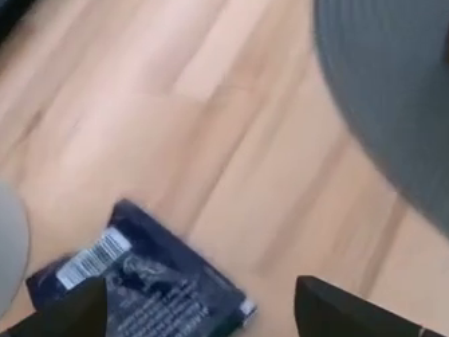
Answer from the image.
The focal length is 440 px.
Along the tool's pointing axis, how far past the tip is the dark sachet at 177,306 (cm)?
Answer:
Around 4.2 centimeters to go.
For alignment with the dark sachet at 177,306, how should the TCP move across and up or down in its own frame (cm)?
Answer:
Move 0.5 centimeters left and 2.8 centimeters down.
